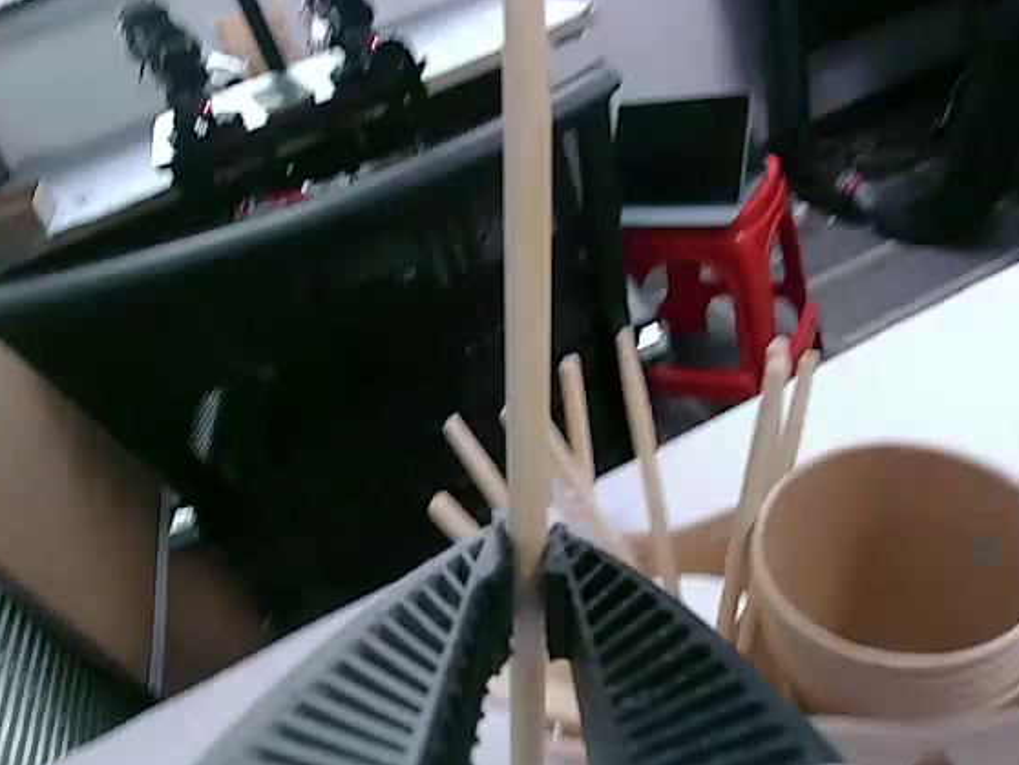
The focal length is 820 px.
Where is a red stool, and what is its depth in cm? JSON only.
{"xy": [733, 245], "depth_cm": 132.6}
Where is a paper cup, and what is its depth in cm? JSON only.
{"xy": [906, 565], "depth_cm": 25.2}
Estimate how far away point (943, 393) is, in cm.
50.2
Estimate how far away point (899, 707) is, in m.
0.197
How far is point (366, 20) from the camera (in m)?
1.039
